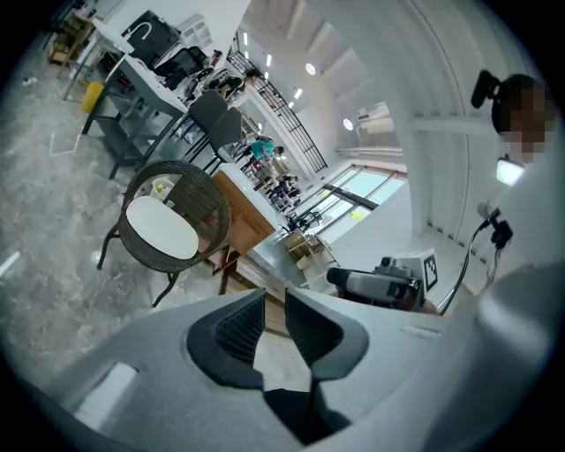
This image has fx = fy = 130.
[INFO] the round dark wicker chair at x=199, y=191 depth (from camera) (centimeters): 71
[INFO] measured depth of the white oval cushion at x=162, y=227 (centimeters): 54
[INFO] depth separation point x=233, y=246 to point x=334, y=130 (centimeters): 434
